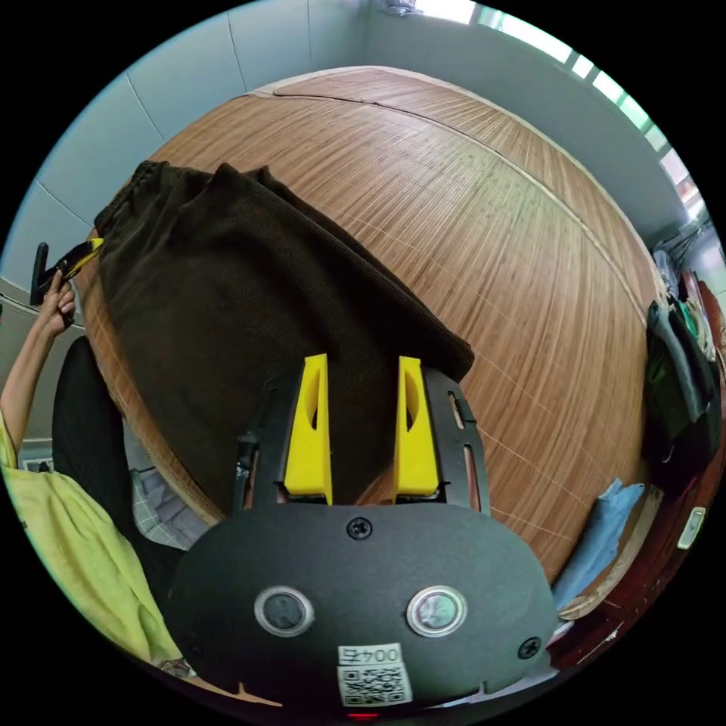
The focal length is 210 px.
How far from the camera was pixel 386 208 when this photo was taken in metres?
0.211

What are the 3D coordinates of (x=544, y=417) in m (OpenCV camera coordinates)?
(0.225, 0.062, 0.201)

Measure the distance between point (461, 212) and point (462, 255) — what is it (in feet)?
0.244

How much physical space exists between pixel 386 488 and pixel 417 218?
0.298 metres

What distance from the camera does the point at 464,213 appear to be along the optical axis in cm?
21.7

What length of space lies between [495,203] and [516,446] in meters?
0.345

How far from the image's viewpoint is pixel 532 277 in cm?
21.7

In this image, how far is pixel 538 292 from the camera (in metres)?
0.215

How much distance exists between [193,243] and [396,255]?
266mm

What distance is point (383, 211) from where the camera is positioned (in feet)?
0.690

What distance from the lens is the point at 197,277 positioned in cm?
19.2

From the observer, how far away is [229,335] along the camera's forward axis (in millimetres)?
186

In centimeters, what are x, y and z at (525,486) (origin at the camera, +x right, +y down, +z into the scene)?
(20.2, 14.8, 19.2)

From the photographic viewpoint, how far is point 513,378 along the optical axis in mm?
202

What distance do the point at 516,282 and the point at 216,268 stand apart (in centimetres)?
36.7

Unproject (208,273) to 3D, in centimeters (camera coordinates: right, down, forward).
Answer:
(-18.4, -11.1, 19.3)

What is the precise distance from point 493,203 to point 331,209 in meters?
0.243

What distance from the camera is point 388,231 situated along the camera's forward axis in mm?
207
